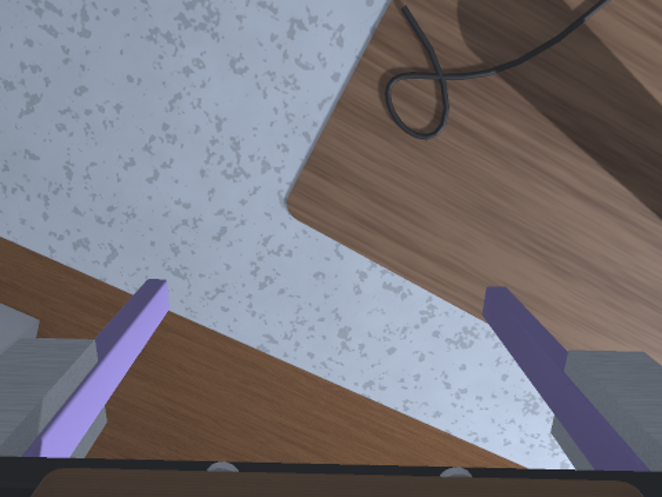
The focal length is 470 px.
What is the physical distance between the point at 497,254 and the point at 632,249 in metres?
0.110

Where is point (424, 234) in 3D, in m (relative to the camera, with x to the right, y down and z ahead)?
(0.083, -0.013, 0.421)

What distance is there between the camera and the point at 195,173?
419 mm

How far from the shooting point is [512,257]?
422 mm

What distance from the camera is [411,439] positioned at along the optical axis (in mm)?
1558

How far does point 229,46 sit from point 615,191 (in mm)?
338

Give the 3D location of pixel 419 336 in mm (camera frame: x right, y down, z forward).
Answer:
(86, 85, 459)

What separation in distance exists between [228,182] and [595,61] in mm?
309

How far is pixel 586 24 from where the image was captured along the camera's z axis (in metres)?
0.354

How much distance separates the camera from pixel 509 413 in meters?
0.482

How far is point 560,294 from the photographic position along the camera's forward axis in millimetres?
431

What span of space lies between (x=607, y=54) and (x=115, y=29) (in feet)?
1.274

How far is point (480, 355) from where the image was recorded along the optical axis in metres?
0.461

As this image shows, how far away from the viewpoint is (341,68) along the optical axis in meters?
0.379

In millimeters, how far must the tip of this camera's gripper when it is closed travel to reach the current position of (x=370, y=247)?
274

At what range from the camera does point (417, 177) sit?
40.3 cm

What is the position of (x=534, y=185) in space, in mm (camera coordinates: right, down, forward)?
(169, -52, 398)

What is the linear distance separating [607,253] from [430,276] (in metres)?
0.149

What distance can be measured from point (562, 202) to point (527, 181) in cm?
3.5
